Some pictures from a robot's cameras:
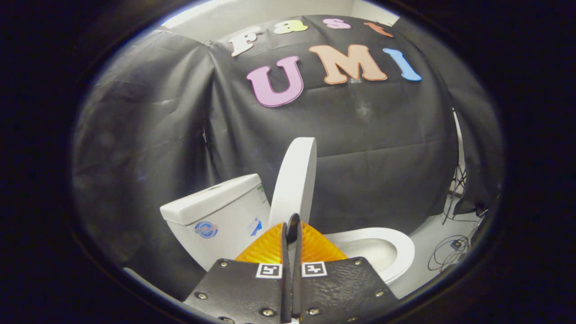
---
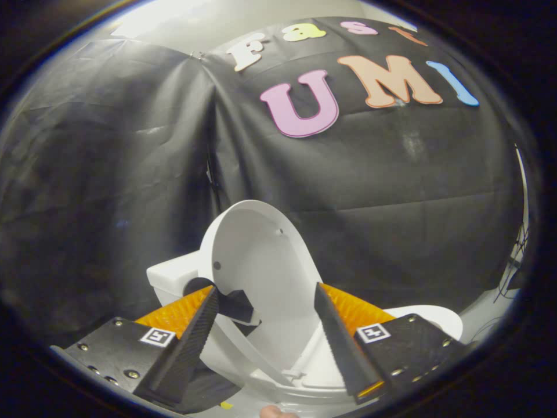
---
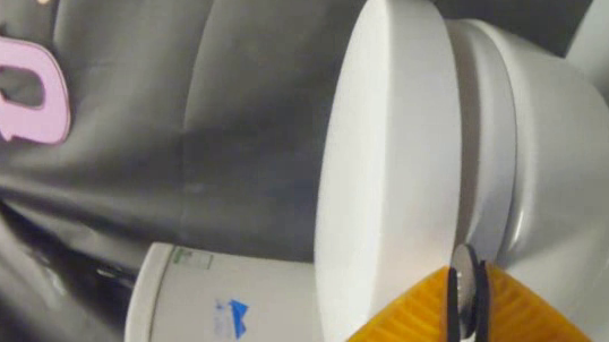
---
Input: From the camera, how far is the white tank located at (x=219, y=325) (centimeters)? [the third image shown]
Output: The camera is 44.8 cm from the white tank located at (x=219, y=325).
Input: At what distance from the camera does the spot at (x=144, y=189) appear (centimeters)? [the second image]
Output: 49.0 cm from the camera.
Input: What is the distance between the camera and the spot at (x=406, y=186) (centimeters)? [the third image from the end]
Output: About 55.7 cm.
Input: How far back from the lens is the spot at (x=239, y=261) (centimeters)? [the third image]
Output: The camera is 56.4 cm from the spot at (x=239, y=261).
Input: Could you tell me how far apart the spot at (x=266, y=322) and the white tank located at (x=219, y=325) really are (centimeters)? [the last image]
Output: The distance is about 6.5 cm.
